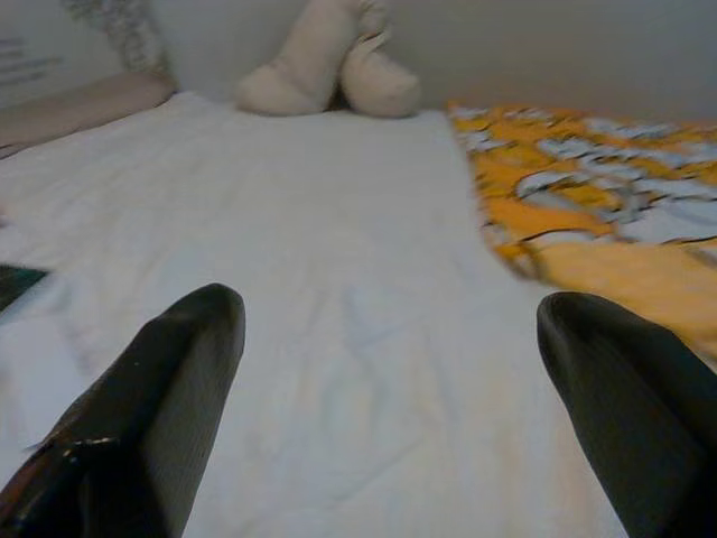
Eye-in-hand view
Between point (452, 152) and point (143, 149), how far is it in centimetres? A rough figure will do. Digits only.
57
Checking: how far is point (452, 152) from my camera right now in centimetres? A rough figure will do. Digits only.
84
What depth does the camera see point (340, 48) at in centimetres? A rough figure will do. Digits only.
105
Is distance camera to point (143, 149) smaller than 100 cm? Yes or no?
Yes.
Estimate the distance between the camera and point (708, 286). In centimetres, please. A rough figure will do. Digits only.
38
is point (596, 239) further away than 70 cm from cam
Yes or no?
No.
Give me the range from the camera to point (192, 238). In centimetres, please. A rough figure will do. Digits only.
51
What's the z-distance of point (623, 328) from the camera in centimetres? A rough figure will do. Digits only.
8
